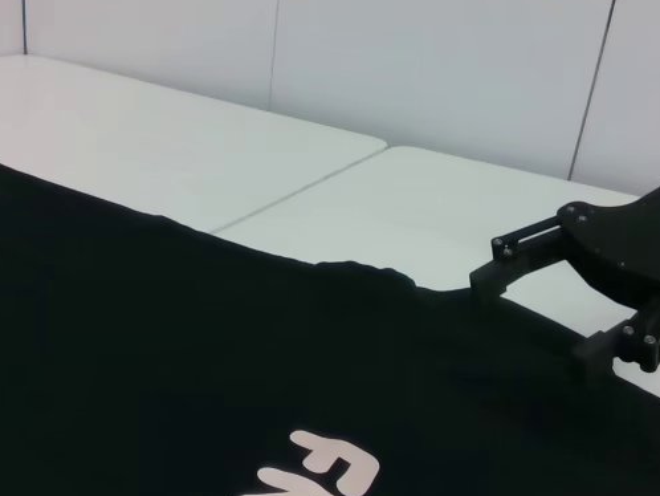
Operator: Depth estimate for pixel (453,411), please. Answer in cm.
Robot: Somewhere near 41.7 centimeters.
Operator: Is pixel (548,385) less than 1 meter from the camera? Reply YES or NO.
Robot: YES
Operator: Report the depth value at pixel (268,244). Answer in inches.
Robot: 23.7 inches or so.
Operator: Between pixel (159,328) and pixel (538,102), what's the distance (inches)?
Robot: Looks like 20.4 inches.
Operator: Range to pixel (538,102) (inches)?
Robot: Maybe 32.8 inches.
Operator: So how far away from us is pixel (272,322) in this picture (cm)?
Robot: Approximately 48.5 centimeters.
